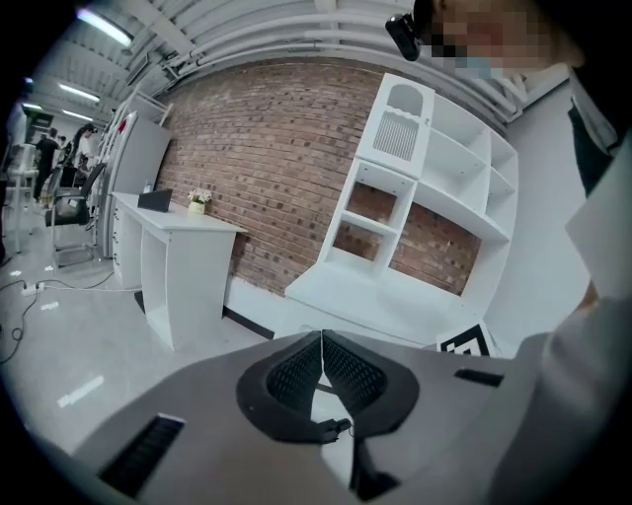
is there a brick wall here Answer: Yes.
